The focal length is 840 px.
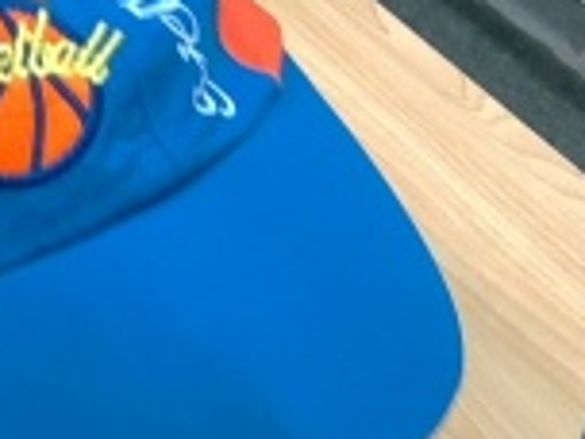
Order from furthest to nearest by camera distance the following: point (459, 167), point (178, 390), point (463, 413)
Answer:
point (459, 167) → point (463, 413) → point (178, 390)

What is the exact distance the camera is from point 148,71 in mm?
168

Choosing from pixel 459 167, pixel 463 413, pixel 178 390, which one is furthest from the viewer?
pixel 459 167

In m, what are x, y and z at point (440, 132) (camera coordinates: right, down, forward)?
(0.089, -0.052, 0.552)

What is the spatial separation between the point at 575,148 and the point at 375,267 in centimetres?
136.6

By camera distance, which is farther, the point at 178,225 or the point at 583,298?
the point at 583,298

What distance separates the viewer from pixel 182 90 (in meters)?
0.176

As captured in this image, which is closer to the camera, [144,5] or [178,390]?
[178,390]

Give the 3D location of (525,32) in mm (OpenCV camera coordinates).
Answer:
(402, -328, 1625)

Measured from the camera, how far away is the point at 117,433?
0.144 metres

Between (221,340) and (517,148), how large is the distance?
0.433 metres

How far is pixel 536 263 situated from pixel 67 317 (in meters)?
0.392

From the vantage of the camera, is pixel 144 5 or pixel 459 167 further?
pixel 459 167

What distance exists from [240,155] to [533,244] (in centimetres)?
35.9

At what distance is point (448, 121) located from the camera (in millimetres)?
560

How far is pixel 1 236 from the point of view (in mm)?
156

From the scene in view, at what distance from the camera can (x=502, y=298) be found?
484mm

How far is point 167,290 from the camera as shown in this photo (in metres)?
0.159

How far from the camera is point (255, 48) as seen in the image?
20.7 cm

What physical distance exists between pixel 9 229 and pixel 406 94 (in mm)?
437

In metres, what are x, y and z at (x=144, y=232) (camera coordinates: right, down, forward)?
(-0.030, 0.003, 0.164)

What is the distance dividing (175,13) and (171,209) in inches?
1.66

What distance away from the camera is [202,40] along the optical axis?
18.6cm
